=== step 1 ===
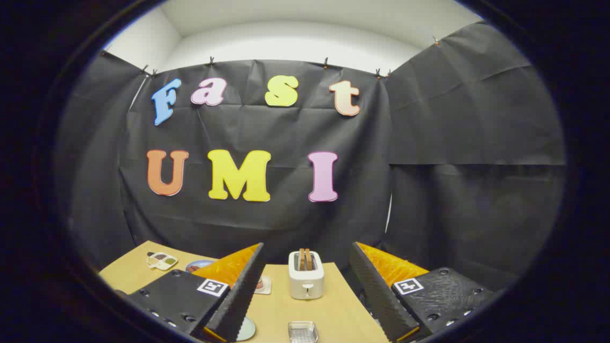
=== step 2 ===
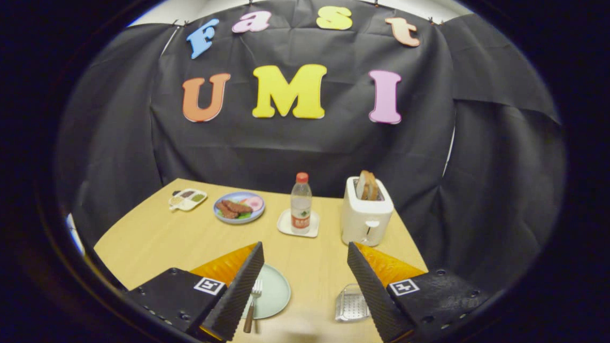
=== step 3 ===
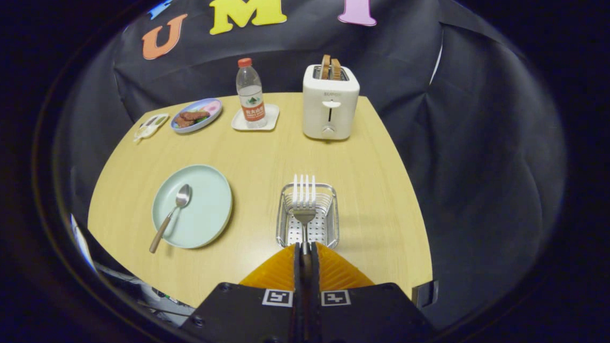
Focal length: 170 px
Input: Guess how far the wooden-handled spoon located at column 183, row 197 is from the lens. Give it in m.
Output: 0.305
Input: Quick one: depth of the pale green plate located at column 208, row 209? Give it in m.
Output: 0.299
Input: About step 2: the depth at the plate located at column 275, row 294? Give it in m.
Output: 0.297
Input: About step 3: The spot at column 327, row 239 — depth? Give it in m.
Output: 0.257
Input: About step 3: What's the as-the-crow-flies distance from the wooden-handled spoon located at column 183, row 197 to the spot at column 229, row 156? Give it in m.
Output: 0.167
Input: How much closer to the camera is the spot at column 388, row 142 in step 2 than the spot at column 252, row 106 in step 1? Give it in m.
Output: 0.124
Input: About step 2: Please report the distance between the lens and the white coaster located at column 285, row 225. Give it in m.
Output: 0.572
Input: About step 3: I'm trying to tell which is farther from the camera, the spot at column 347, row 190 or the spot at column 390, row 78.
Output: spot at column 390, row 78
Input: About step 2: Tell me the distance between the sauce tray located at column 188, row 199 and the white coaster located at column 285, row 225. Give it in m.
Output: 0.470
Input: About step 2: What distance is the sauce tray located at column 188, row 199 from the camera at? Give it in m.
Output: 0.641
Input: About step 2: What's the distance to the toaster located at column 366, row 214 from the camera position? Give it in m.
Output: 0.409
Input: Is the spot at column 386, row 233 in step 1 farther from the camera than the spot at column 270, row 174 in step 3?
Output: yes
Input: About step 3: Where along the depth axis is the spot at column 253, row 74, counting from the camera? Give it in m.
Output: 0.328
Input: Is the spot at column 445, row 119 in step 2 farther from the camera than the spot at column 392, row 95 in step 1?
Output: no
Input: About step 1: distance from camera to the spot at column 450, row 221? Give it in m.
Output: 0.490
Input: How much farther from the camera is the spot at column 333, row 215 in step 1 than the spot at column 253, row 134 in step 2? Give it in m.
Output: 0.139
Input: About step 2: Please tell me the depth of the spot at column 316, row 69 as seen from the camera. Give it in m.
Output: 0.683
